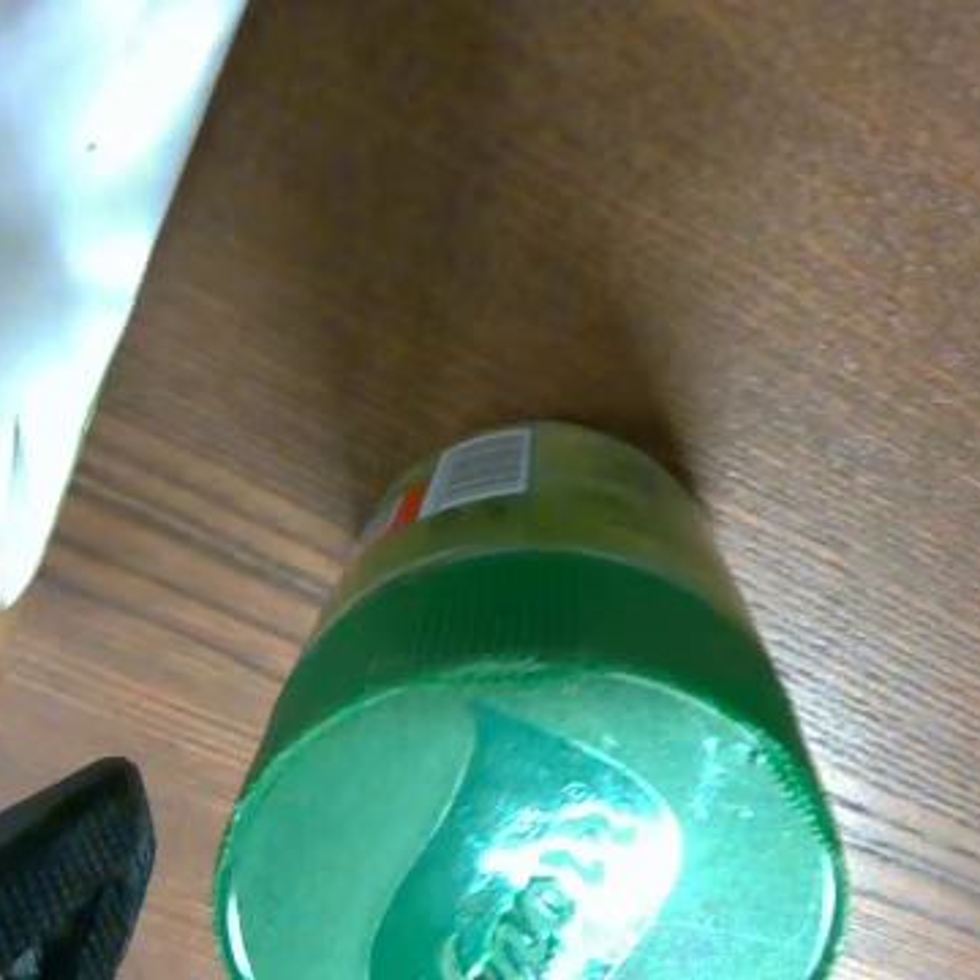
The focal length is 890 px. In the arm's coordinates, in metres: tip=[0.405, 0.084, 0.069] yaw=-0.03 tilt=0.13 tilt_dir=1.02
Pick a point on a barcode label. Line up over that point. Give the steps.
Barcode label: at (483, 469)
Spot straight below the gripper: (572, 811)
Error right in the image ≈ -0.011 m
Error up in the image ≈ 0.024 m
Image right, in the arm's axes = (cos(yaw), sin(yaw)) = (cos(-0.03), sin(-0.03)) = (1.000, -0.030)
Image up, in the arm's axes = (-sin(yaw), cos(yaw)) = (0.030, 1.000)
Move = error right × image right + error up × image up = -0.011 × (1.000, -0.030) + 0.024 × (0.030, 1.000) = (-0.010, 0.024) m
Target = tip + move = (0.405, 0.084) + (-0.010, 0.024) = (0.395, 0.108) m
Length of the move = √((-0.010)² + 0.024²) = 0.026 m
Lined up already (within 0.02 m)? 0.026 ≥ 0.02, so no
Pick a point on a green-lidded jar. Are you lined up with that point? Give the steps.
Green-lidded jar: at (526, 815)
Spot straight below the gripper: (572, 811)
Error right in the image ≈ -0.005 m
Error up in the image ≈ 0.007 m
Image right, in the arm's axes = (cos(yaw), sin(yaw)) = (cos(-0.03), sin(-0.03)) = (1.000, -0.030)
Image up, in the arm's axes = (-sin(yaw), cos(yaw)) = (0.030, 1.000)
Move = error right × image right + error up × image up = -0.005 × (1.000, -0.030) + 0.007 × (0.030, 1.000) = (-0.005, 0.007) m
Target = tip + move = (0.405, 0.084) + (-0.005, 0.007) = (0.400, 0.091) m
Length of the move = √((-0.005)² + 0.007²) = 0.009 m
Lined up (within 0.02 m)? 0.009 < 0.02, so yes
